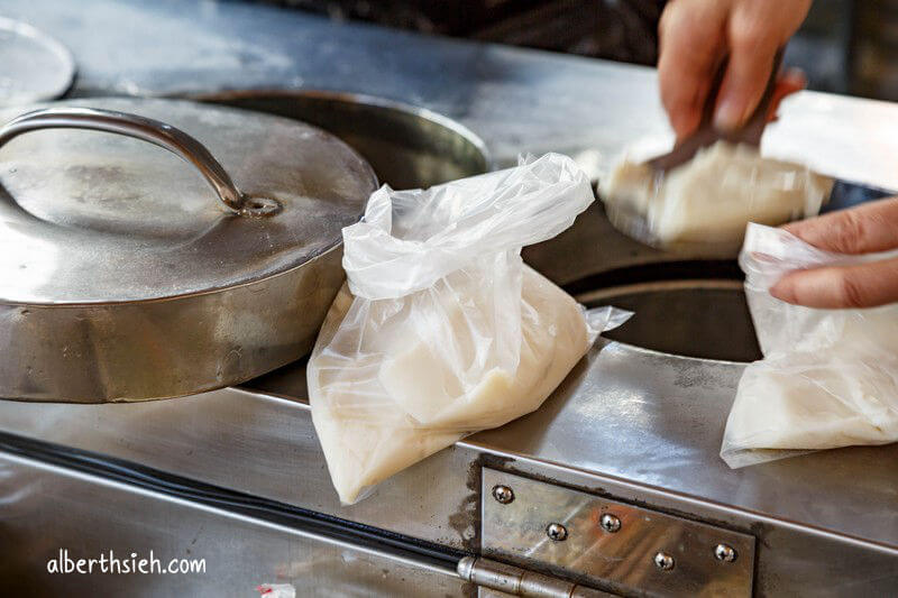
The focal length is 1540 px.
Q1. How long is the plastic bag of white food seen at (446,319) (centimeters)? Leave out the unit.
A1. 17.4

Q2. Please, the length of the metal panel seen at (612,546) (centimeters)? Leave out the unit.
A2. 11.7

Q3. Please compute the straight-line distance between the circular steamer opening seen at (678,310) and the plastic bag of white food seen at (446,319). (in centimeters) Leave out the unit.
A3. 23.4

